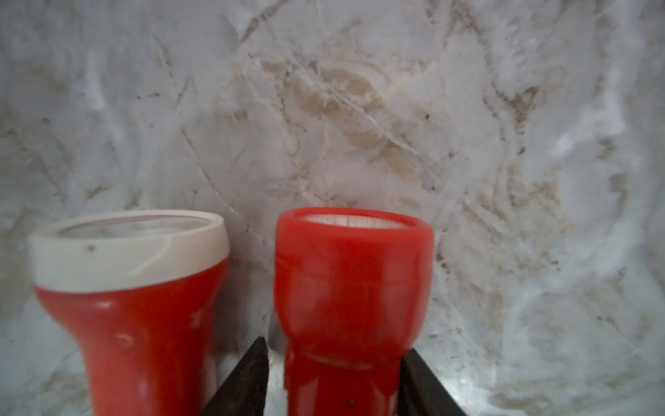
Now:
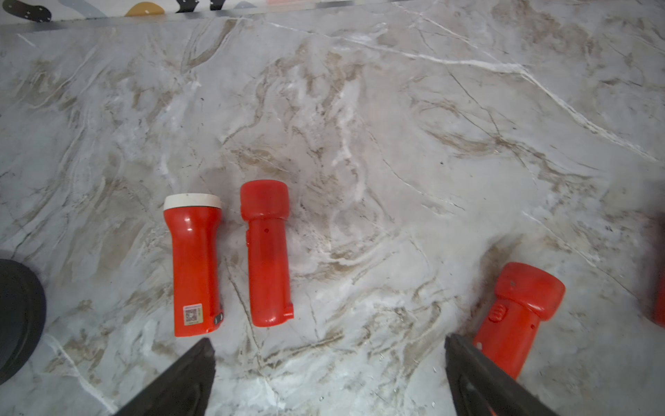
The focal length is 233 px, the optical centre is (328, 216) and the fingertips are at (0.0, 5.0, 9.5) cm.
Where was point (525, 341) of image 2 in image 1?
out of view
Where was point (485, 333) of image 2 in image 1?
out of view
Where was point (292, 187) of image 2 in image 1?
[422, 202]
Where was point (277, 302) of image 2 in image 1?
out of view
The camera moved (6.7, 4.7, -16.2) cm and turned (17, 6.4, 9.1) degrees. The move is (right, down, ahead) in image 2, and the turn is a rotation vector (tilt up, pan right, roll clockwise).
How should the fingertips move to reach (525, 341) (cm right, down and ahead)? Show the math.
Match in image 1: out of view, so can't triangulate
Depth ≈ 19.2 cm
Right of the camera ≈ 16.3 cm
Down from the camera ≈ 9.6 cm
Offset = (right, down, depth) - fingertips = (16.3, 9.6, 19.2) - (0.0, 5.0, 9.5) = (16.3, 4.6, 9.7) cm
Between the fingers? no
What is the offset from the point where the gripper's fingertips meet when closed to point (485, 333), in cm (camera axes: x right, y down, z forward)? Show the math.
Match in image 1: out of view, so can't triangulate
Depth ≈ 20.4 cm
Right of the camera ≈ 13.8 cm
Down from the camera ≈ 9.6 cm
Offset = (right, down, depth) - fingertips = (13.8, 9.6, 20.4) - (0.0, 5.0, 9.5) = (13.8, 4.6, 10.9) cm
Between the fingers? no
